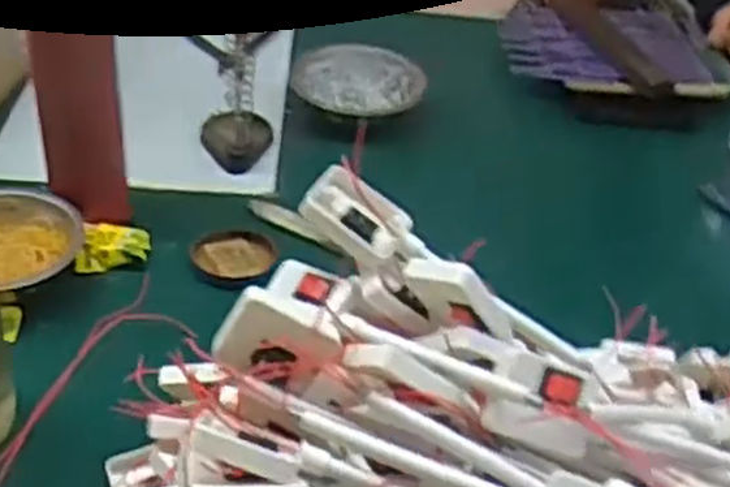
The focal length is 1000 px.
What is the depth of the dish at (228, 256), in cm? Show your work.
Opposite edges: (191, 264), (277, 252)
Physical span ≈ 6.8 cm
Span in pixels = sqrt((277 - 191)^2 + (264 - 252)^2) = 87 px
Depth = focal length * physical span / span in pixels = 1000 * 6.8 / 87 = 78.2 cm
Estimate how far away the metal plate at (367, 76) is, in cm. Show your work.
Opposite edges: (291, 73), (427, 88)
Physical span ≈ 13.2 cm
Span in pixels = sqrt((427 - 291)^2 + (88 - 73)^2) = 137 px
Depth = focal length * physical span / span in pixels = 1000 * 13.2 / 137 = 96.4 cm
